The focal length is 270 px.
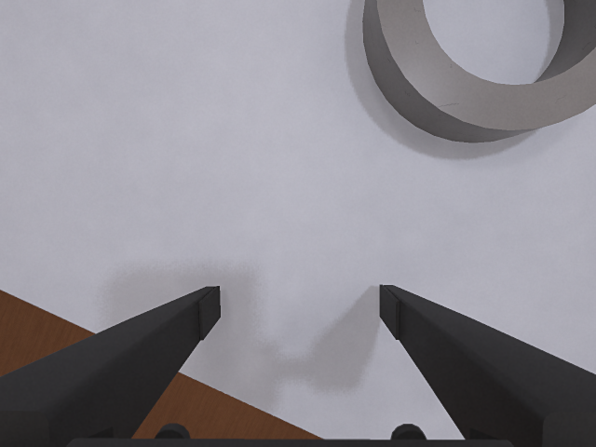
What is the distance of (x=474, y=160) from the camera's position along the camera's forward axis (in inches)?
5.17

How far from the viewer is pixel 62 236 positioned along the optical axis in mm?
139

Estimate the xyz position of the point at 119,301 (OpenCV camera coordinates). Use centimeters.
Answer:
(-9.4, 4.1, 14.2)

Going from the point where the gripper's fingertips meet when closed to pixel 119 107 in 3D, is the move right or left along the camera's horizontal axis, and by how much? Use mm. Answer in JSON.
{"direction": "left", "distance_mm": 89}

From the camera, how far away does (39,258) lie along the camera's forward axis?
0.140m

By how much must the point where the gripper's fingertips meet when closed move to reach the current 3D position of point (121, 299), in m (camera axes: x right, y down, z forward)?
(-0.093, 0.002, 0.010)

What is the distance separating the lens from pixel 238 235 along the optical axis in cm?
13.7

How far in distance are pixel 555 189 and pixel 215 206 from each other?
0.551 ft

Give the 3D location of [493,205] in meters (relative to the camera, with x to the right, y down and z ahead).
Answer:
(0.097, -0.009, 0.133)

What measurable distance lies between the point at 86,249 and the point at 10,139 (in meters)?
0.066

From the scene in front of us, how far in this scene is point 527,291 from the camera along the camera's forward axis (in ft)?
0.448

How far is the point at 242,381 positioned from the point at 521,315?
0.149 metres

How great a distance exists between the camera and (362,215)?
13.5cm

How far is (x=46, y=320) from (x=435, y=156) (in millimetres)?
1564

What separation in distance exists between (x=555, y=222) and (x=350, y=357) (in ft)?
0.403

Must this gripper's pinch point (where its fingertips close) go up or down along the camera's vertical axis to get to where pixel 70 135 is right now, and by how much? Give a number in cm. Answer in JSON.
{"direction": "up", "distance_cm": 8.2}

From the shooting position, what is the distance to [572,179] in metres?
0.131

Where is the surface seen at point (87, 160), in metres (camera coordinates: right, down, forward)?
(-0.106, -0.032, 0.135)

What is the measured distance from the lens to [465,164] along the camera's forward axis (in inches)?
5.18

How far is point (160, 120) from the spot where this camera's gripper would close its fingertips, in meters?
0.112

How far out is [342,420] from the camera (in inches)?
5.70

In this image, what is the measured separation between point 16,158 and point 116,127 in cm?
5.5
